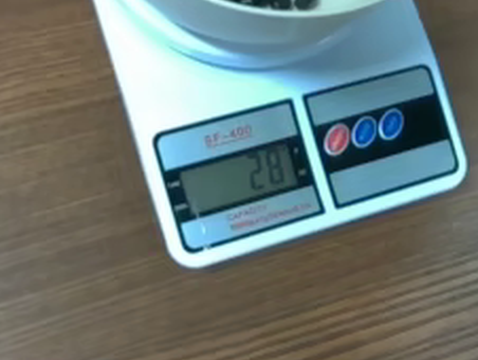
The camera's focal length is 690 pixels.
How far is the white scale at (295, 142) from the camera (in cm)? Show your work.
Physical size ≈ 15.0 cm
Opposite edges: (125, 101), (417, 15)
Size in pixels = √((417 - 125)² + (101 - 15)²) = 304 px
Distance = focal length × physical size / size in pixels = 690 × 15.0 / 304 = 34.0 cm
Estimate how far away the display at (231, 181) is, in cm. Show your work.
Physical size ≈ 5.2 cm
Opposite edges: (186, 195), (293, 164)
Size in pixels = √((293 - 186)² + (195 - 164)²) = 111 px
Distance = focal length × physical size / size in pixels = 690 × 5.2 / 111 = 32.3 cm
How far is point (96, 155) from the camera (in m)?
0.322
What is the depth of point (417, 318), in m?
0.334
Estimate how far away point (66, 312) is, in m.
0.305
